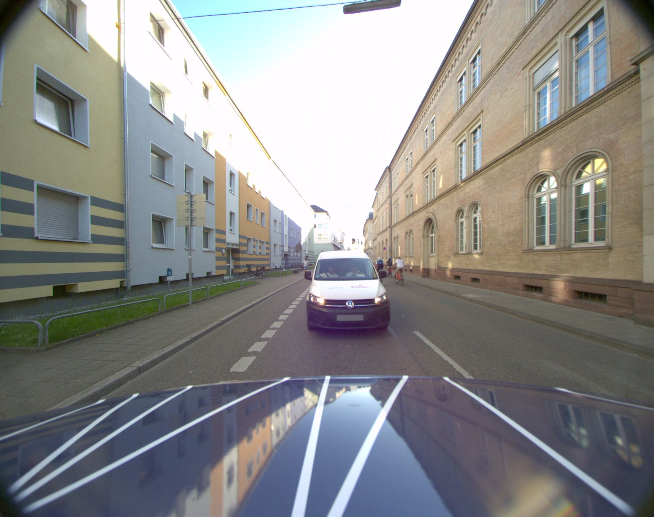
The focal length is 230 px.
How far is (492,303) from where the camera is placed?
8.42 metres

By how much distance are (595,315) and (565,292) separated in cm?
101

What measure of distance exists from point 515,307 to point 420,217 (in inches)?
541

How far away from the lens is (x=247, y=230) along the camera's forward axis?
18141 mm

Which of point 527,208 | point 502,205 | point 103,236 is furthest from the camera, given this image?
point 502,205

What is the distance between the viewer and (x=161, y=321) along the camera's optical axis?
234 inches

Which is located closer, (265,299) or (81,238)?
(81,238)

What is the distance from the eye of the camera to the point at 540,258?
8.08 metres

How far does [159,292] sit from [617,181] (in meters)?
15.2

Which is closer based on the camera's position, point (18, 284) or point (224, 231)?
point (18, 284)

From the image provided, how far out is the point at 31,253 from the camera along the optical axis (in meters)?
5.38

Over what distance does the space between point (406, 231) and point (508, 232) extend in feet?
49.5

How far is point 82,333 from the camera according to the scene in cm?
452

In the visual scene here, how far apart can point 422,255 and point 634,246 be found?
14010 mm

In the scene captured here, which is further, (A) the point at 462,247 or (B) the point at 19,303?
(A) the point at 462,247

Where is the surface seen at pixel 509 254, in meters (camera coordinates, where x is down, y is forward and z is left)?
(-0.26, 9.58, -7.55)

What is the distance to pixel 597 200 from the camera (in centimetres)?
660

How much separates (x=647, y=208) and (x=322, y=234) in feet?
204

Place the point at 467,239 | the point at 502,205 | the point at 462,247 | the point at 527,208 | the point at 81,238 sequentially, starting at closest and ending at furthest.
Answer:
the point at 81,238, the point at 527,208, the point at 502,205, the point at 467,239, the point at 462,247

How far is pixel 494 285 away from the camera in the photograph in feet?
34.1

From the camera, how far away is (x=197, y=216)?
703 centimetres

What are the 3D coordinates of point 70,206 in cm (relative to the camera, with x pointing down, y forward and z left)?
(-154, 646, 727)

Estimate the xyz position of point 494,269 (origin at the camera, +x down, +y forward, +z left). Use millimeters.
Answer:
(389, 10528, -7602)
